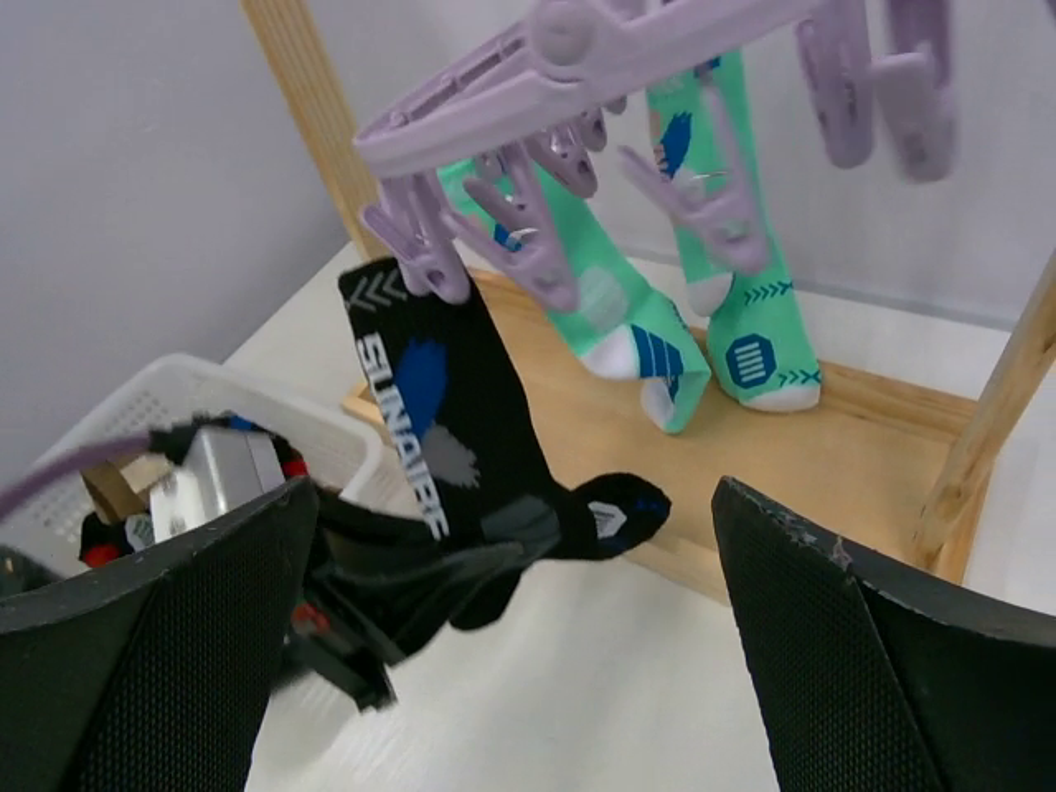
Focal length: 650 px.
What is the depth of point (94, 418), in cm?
66.9
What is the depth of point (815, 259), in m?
0.72
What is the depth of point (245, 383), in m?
0.66
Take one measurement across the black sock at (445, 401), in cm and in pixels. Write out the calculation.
Real size ~ 19.8 cm
Edges: (340, 284), (586, 558)
Size in the image = sqrt((586 - 340)**2 + (558 - 284)**2) = 368 px
